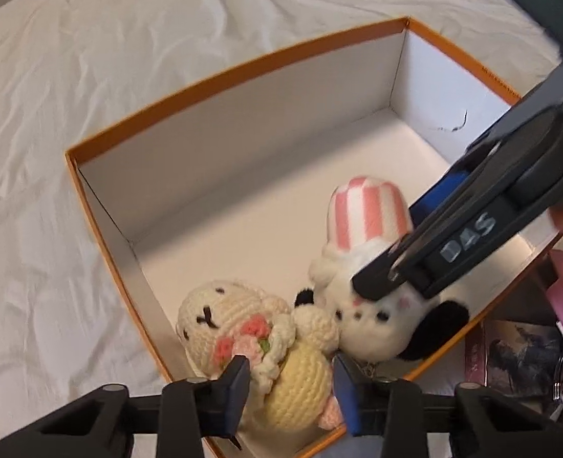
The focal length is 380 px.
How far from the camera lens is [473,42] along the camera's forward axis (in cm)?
49.9

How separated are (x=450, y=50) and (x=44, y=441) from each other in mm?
347

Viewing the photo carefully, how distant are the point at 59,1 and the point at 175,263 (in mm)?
815

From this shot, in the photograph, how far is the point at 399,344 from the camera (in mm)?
192

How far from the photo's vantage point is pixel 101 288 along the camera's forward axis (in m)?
0.284

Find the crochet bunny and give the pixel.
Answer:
[236,320]

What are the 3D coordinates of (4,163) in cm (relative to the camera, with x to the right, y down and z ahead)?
(-33.6, -9.0, 36.8)

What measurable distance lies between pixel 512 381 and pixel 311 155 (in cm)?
25.8

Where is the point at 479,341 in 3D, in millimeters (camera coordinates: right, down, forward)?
(143, 78, 238)

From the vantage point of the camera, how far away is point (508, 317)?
251 millimetres

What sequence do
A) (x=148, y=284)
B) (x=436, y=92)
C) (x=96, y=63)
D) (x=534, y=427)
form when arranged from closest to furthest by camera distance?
(x=534, y=427)
(x=148, y=284)
(x=436, y=92)
(x=96, y=63)

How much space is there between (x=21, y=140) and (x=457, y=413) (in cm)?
51.0

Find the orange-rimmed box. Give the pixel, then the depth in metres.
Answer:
(241,80), 0.249 metres

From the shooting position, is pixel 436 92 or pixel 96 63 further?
pixel 96 63

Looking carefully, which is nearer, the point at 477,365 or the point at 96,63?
the point at 477,365

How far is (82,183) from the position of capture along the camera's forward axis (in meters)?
0.214

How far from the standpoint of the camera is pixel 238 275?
0.287 m

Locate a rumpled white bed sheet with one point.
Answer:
(37, 136)

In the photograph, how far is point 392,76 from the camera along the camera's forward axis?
341mm

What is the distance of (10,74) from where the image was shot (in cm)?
48.9
